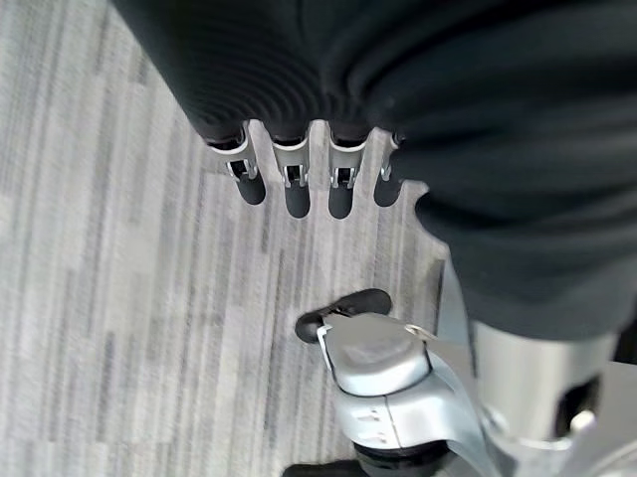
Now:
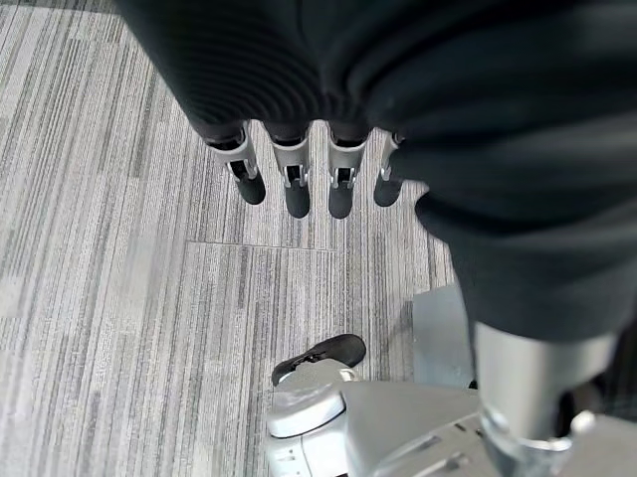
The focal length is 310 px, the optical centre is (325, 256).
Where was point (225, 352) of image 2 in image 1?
[247, 298]
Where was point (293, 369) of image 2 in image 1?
[320, 320]
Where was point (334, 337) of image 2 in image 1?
[361, 291]
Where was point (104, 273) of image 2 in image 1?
[111, 204]
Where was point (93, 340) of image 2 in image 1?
[103, 278]
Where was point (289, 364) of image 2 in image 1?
[314, 315]
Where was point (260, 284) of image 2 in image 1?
[284, 229]
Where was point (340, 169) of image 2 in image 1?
on the gripper
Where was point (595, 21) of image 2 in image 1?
on the gripper
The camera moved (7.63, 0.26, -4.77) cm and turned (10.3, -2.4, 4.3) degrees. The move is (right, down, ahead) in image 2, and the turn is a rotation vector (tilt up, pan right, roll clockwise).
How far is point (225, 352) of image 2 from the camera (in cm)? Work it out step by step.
Match in image 1: (247, 298)
Lens distortion: small
Corrected for the turn = (247, 298) rotated by (-10.3, 2.4, -4.3) degrees = (263, 362)
Parallax in x = 263 - 225 = 38 px
Pixels from centre = 263 - 325 = -62 px
Depth = (focal length * move right - pixels from centre * move ahead) / parallax = (310 * 7.63 - (-62) * (-4.77)) / 38 = (2365.3 - 295.74) / 38 = 2069.56 / 38 = 54.5 cm
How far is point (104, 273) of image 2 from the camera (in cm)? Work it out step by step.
Match in image 1: (111, 204)
Lens distortion: small
Corrected for the turn = (111, 204) rotated by (-10.3, 2.4, -4.3) degrees = (130, 276)
Parallax in x = 130 - 104 = 26 px
Pixels from centre = 130 - 325 = -195 px
Depth = (focal length * move right - pixels from centre * move ahead) / parallax = (310 * 7.63 - (-195) * (-4.77)) / 26 = (2365.3 - 930.15) / 26 = 1435.15 / 26 = 55.2 cm
